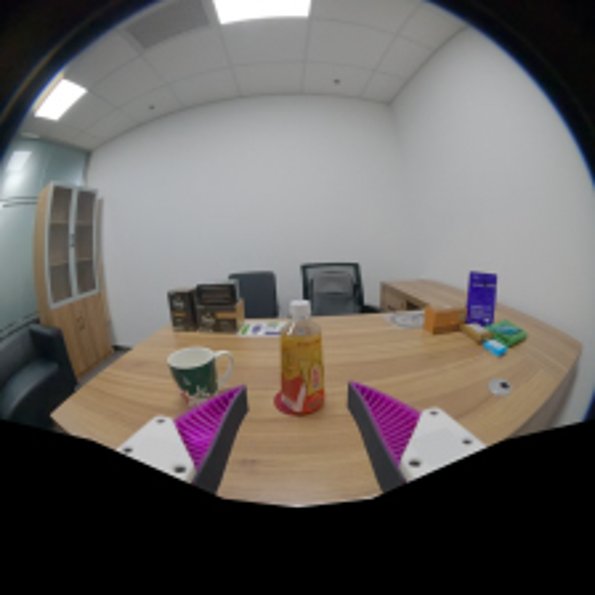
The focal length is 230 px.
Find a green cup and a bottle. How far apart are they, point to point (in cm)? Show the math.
Green cup: at (192, 373), depth ≈ 33.1 cm
Bottle: at (301, 362), depth ≈ 33.0 cm
Offset across the image ≈ 17.7 cm
Depth offset = 33.1 − 33.0 = 0.1 cm
Total distance = √(offset across the image² + depth offset²) = √(17.7² + 0.1²) = 17.7 cm
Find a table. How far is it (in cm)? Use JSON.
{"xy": [399, 367], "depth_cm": 47.9}
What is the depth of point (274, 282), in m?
1.73
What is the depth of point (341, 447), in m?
0.27
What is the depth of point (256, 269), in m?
1.91
